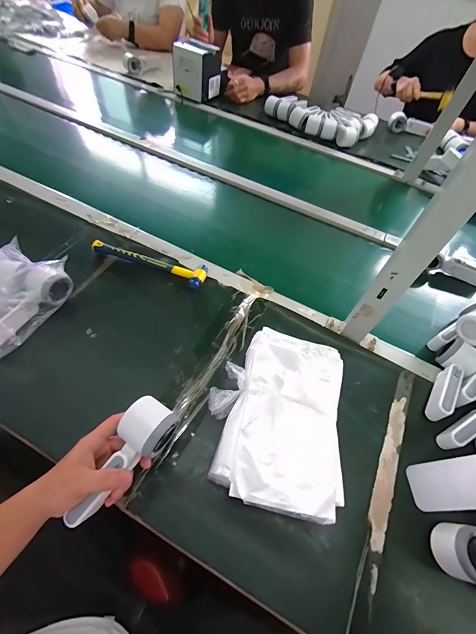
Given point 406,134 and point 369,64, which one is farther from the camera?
point 369,64

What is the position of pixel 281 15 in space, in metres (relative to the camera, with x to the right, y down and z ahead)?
(0.170, -1.188, 1.168)

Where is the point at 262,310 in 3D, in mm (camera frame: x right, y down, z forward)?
(47, -13, 574)

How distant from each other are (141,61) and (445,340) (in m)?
1.475

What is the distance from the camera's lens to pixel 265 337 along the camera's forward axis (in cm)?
48.1

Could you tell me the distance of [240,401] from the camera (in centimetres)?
43.6

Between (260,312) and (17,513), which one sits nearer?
(17,513)

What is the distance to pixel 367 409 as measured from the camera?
0.494 meters

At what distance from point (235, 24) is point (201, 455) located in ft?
5.492

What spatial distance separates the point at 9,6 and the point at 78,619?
2261mm

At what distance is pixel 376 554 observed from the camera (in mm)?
388

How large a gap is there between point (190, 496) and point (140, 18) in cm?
190.3

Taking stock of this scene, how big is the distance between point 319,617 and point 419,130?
1470mm

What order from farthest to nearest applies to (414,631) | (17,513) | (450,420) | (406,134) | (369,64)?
(369,64), (406,134), (450,420), (414,631), (17,513)

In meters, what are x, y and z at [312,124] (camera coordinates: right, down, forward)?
(0.255, -0.659, 1.011)

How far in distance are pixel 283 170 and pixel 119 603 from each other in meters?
1.874

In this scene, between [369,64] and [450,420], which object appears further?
[369,64]

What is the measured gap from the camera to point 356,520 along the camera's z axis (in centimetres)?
40.6

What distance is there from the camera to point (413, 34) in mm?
1499

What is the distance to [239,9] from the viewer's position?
1216 millimetres

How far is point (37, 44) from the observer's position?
1.265 m

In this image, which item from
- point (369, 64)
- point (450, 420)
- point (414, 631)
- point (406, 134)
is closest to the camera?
point (414, 631)

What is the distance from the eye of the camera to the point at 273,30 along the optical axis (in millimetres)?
1216
